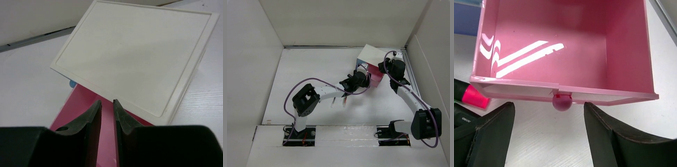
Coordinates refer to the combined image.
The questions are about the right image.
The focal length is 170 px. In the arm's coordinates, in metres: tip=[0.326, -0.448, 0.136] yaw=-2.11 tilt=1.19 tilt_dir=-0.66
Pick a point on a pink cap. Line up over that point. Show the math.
Pink cap: pixel (475, 96)
Where the gripper would land: (529, 118)
Gap right in the image ≈ -0.079 m
Gap up in the image ≈ 0.025 m
Image right, in the arm's axes = (cos(yaw), sin(yaw)) = (cos(-2.11), sin(-2.11)) = (-0.513, -0.858)
Image up, in the arm's axes = (-sin(yaw), cos(yaw)) = (0.858, -0.513)
Move = gap right * image right + gap up * image up = -0.079 * (-0.513, -0.858) + 0.025 * (0.858, -0.513) = (0.062, 0.055) m
Goal = tip + move = (0.326, -0.448) + (0.062, 0.055) = (0.388, -0.393) m
Distance to move = sqrt(0.062^2 + 0.055^2) = 0.083 m
Lined up already (within 0.02 m)? 0.083 >= 0.02, so no
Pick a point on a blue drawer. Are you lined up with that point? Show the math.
Blue drawer: pixel (456, 18)
Where the gripper would land: (529, 118)
Gap right in the image ≈ -0.107 m
Gap up in the image ≈ 0.118 m
Image right, in the arm's axes = (cos(yaw), sin(yaw)) = (cos(-2.11), sin(-2.11)) = (-0.513, -0.858)
Image up, in the arm's axes = (-sin(yaw), cos(yaw)) = (0.858, -0.513)
Move = gap right * image right + gap up * image up = -0.107 * (-0.513, -0.858) + 0.118 * (0.858, -0.513) = (0.156, 0.031) m
Goal = tip + move = (0.326, -0.448) + (0.156, 0.031) = (0.482, -0.417) m
Distance to move = sqrt(0.156^2 + 0.031^2) = 0.159 m
Lined up (within 0.02 m)? 0.159 >= 0.02, so no
